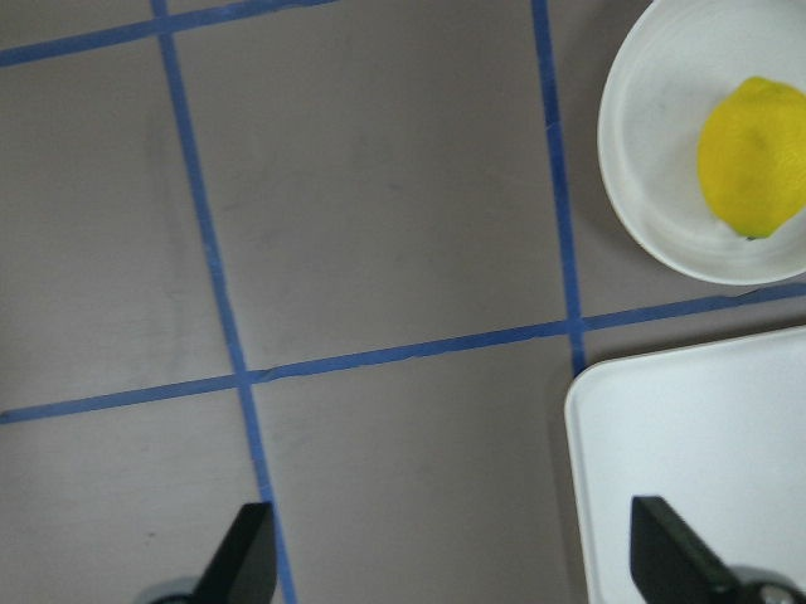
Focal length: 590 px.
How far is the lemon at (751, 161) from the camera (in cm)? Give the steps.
Physical size ≈ 9.3 cm
Edge pixels: (751, 78), (751, 238)
Apparent size = 238 − 78 = 160 px
Depth = focal length × physical size / apparent size = 590 × 9.3 / 160 = 34.3 cm
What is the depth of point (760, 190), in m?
0.333
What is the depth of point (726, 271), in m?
0.365
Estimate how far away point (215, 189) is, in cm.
36.0
